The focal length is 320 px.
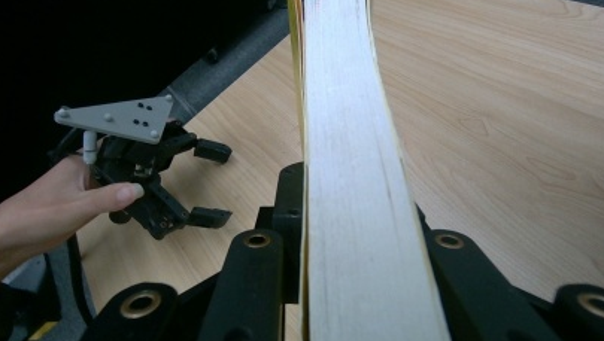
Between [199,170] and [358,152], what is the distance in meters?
0.359

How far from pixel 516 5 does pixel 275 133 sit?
12.28 inches

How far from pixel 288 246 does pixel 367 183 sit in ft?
0.094

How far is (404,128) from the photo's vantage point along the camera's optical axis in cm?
33.3

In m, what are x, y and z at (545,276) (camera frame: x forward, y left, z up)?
(0.231, -0.177, -0.077)

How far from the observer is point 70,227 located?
294mm

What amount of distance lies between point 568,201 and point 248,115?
345 mm

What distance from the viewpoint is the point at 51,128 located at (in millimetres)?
1209

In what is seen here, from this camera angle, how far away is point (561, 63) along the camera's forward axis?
307 mm

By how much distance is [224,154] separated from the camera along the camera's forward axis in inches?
15.13

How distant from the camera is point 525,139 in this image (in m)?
0.284

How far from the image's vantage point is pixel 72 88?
117.3 centimetres

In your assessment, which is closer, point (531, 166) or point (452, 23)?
point (531, 166)

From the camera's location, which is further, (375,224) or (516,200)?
(516,200)

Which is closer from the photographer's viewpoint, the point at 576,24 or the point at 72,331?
the point at 576,24

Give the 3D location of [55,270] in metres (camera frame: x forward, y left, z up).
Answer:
(1.335, 1.015, -0.412)

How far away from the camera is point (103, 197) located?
285 millimetres

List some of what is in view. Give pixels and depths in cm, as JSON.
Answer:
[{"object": "white page block", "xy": [349, 155], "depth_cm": 7.8}]
